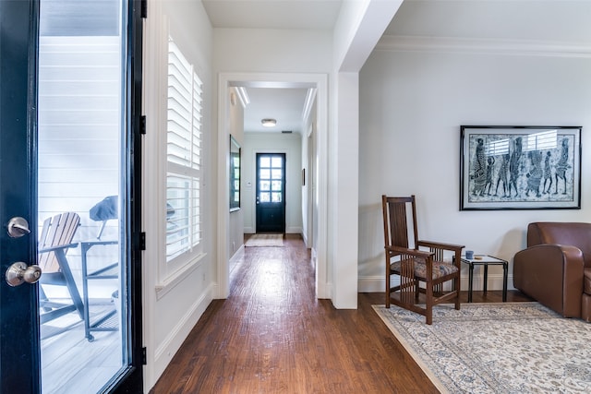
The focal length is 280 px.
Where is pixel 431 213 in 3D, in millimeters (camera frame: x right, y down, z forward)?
(1598, 195, 3232)

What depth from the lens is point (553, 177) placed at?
10.7 ft

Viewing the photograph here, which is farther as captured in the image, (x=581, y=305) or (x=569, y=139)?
(x=569, y=139)

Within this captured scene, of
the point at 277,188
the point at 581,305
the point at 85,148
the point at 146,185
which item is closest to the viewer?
the point at 85,148

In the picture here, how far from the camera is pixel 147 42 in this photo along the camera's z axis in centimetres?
155

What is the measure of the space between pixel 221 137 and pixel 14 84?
2047 mm

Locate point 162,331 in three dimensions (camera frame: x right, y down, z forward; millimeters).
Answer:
(-853, 862, 1762)

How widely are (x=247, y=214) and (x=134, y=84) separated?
639 cm

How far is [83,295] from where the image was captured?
125 centimetres

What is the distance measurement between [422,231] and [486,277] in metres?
0.78

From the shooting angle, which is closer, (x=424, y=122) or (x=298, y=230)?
(x=424, y=122)

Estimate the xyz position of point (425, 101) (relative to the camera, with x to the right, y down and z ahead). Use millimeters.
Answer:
(1508, -1117, 3203)

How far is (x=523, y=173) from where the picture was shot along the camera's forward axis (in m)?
3.24

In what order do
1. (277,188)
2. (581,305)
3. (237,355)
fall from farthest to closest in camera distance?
(277,188)
(581,305)
(237,355)

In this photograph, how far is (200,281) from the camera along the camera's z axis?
2.55m

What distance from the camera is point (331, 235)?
2900 mm

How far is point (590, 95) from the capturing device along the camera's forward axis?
328 centimetres

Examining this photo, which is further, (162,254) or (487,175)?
(487,175)

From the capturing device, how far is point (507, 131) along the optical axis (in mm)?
3211

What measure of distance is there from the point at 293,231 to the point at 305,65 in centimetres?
547

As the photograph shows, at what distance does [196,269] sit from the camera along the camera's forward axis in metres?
2.40

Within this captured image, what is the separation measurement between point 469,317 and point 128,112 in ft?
10.1

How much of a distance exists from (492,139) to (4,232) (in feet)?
13.3
